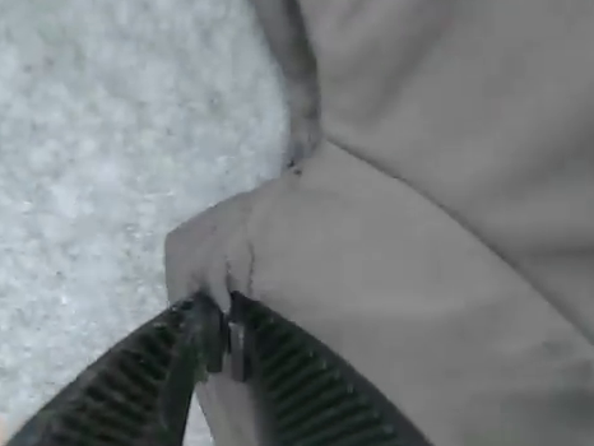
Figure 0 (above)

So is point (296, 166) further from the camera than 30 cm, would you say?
no

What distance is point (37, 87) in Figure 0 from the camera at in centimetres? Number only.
11.6

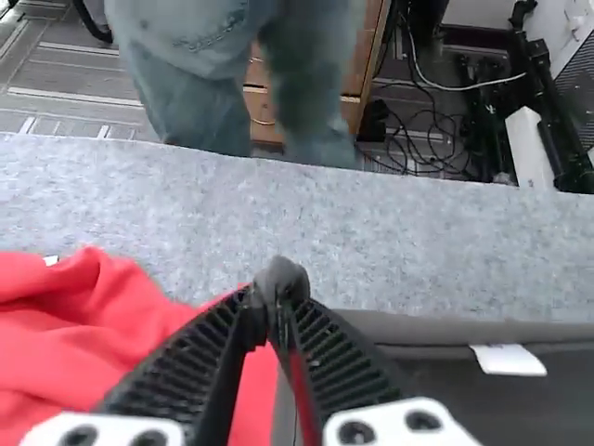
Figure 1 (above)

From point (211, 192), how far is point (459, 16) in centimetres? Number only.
135.3

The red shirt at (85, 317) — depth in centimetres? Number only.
24.6

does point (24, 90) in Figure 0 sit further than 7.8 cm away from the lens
yes

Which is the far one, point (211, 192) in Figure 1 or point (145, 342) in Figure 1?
point (211, 192) in Figure 1

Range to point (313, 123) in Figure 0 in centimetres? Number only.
12.5

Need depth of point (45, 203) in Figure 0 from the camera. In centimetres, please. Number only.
12.7

